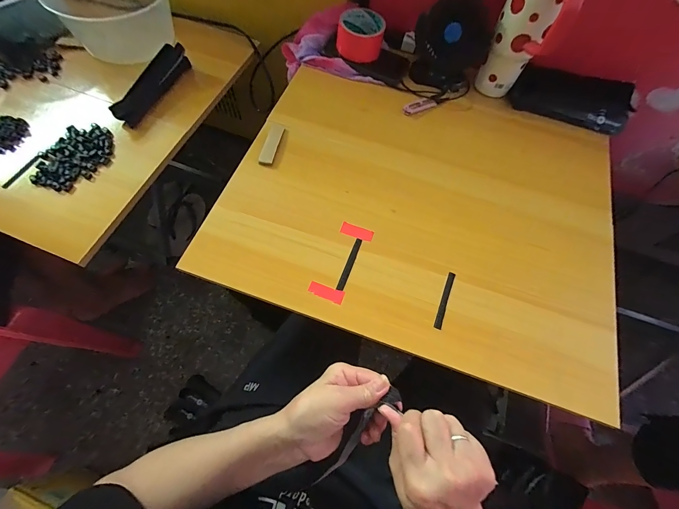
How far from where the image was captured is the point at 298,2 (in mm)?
748

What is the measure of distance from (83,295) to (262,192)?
0.788m

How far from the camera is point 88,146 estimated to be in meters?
0.563

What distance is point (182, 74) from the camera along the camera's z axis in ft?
2.181

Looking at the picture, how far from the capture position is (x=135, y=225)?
1.007 m

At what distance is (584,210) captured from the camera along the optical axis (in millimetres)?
477

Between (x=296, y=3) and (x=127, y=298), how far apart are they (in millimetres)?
979

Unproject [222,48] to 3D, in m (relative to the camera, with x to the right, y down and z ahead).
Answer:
(-0.318, -0.561, 0.844)

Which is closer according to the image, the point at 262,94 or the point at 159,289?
the point at 262,94

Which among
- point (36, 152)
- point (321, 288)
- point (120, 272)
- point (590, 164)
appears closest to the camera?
point (321, 288)

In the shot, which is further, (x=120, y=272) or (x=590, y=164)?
(x=120, y=272)

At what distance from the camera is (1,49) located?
66.5cm

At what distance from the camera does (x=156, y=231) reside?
1058 mm

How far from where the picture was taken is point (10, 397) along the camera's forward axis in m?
0.829

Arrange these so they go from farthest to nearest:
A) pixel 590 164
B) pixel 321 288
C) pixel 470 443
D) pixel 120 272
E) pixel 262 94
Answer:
pixel 120 272, pixel 262 94, pixel 590 164, pixel 321 288, pixel 470 443

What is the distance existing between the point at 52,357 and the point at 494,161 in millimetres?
1255

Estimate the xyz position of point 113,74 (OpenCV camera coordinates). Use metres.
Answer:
(-0.530, -0.424, 0.730)

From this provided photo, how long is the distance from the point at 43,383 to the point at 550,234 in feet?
4.276

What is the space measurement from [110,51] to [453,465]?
98.2 cm

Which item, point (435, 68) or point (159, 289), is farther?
point (159, 289)

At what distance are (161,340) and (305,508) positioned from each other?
79.2 cm

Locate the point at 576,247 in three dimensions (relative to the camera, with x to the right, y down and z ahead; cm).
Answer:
(35.4, -1.0, 46.4)

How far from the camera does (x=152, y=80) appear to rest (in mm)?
621
